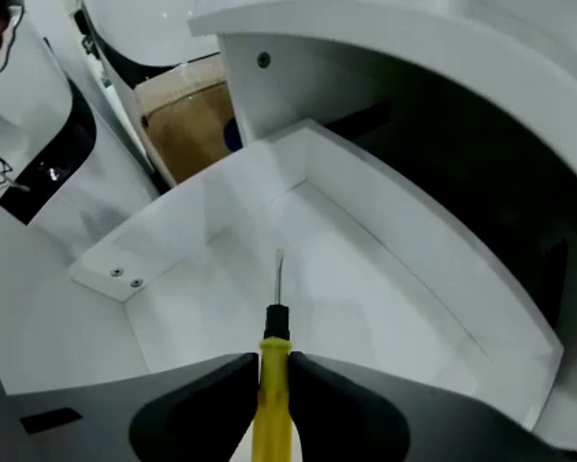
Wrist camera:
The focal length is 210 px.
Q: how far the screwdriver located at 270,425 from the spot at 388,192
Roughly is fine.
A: 19 cm
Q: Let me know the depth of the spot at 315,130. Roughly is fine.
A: 21 cm
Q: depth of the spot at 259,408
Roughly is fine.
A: 9 cm
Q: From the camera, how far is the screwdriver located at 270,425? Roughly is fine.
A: 8 cm
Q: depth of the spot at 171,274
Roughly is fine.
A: 20 cm
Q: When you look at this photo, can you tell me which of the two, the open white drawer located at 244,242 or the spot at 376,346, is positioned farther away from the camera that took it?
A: The open white drawer located at 244,242
